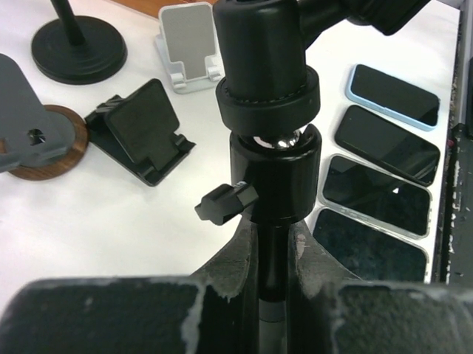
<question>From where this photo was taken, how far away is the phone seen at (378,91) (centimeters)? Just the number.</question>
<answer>49.0</answer>
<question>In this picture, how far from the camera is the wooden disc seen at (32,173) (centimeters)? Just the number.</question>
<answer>33.9</answer>
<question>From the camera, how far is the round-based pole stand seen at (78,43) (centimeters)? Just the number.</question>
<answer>41.1</answer>
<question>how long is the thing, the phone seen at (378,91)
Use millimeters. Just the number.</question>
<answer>149</answer>
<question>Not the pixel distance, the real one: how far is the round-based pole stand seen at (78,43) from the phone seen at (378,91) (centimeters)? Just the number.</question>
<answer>42.4</answer>
